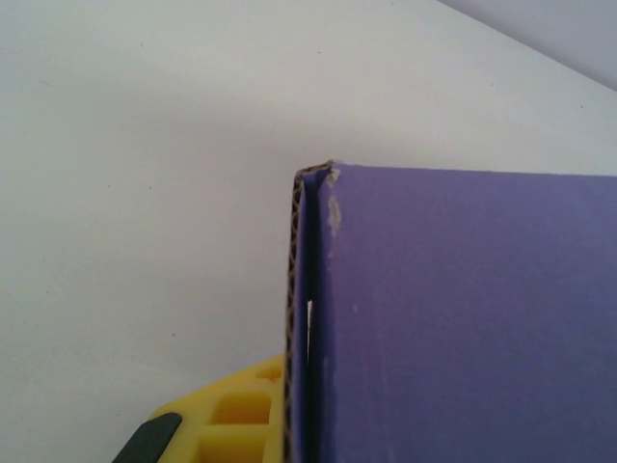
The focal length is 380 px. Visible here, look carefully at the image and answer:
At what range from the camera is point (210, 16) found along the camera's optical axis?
0.283 metres

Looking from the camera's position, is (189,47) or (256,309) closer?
(256,309)

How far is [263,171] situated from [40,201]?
121 mm

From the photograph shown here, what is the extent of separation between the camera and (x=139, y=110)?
228mm

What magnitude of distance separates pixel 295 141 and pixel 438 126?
138 mm

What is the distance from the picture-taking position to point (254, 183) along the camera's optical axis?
234mm

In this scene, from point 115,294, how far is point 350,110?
210 millimetres

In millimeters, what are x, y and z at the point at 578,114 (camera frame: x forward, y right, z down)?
(422, 309, -132)

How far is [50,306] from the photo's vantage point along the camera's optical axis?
16.9 centimetres

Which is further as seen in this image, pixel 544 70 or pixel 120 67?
pixel 544 70

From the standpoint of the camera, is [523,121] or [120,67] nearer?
[120,67]

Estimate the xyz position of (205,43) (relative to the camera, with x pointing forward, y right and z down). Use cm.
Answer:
(27.0, -7.1, -13.5)

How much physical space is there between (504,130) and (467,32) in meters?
0.136

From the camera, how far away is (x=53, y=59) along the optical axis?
0.222m

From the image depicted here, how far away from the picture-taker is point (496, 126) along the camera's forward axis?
35.4 centimetres

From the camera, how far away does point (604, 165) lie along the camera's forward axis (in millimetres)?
394

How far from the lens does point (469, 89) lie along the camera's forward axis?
0.365 metres
